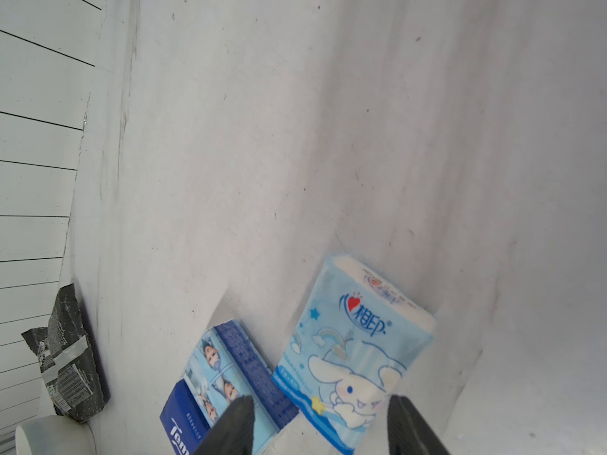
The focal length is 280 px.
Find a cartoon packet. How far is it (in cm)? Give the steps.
Location: (359, 361)
Endpoints: (302, 412), (390, 283)
Size in pixels = sqrt((390 - 302)^2 + (412 - 283)^2) = 156 px
True size ≈ 7.2 cm
Depth = focal length * true size / size in pixels = 280 * 7.2 / 156 = 12.9 cm
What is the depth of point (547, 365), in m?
0.105
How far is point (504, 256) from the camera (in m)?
0.110
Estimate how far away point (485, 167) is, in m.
0.111
